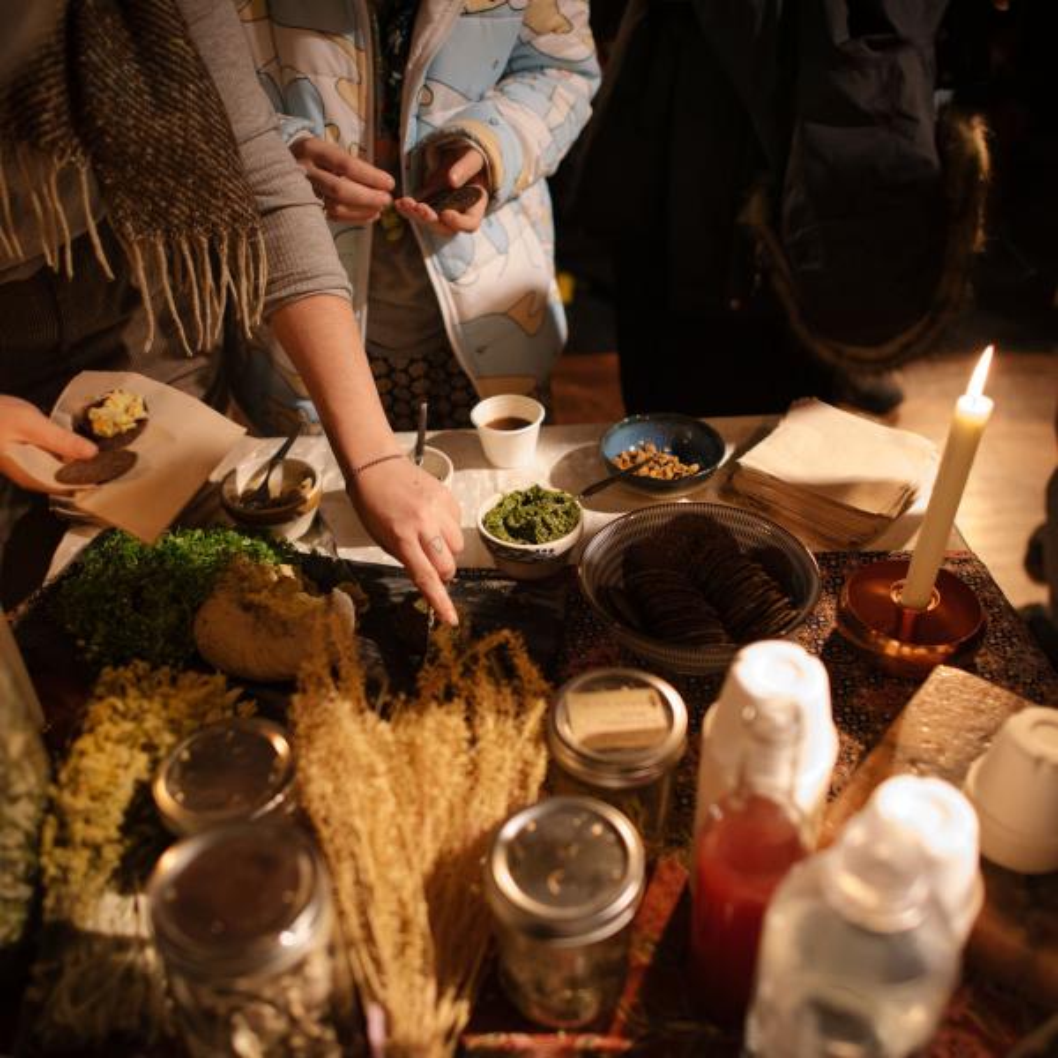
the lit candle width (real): 2.0 cm.
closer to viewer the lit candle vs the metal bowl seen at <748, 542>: The lit candle.
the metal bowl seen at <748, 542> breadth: 20.8 cm.
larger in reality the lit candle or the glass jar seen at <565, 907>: The lit candle.
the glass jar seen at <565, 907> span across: 9.2 cm.
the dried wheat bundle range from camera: 99.5 cm.
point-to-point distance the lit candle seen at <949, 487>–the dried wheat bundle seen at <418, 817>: 47.5 cm.
